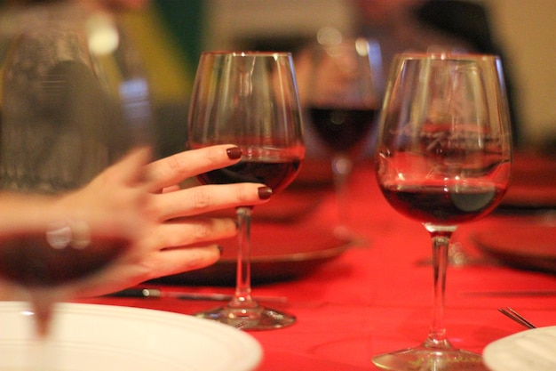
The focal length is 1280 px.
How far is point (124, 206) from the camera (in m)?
0.64
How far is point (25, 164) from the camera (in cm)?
61.6
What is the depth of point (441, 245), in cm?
87.4
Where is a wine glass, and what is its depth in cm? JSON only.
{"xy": [263, 142], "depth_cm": 94.8}
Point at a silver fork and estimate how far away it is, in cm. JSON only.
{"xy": [516, 317], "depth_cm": 92.4}
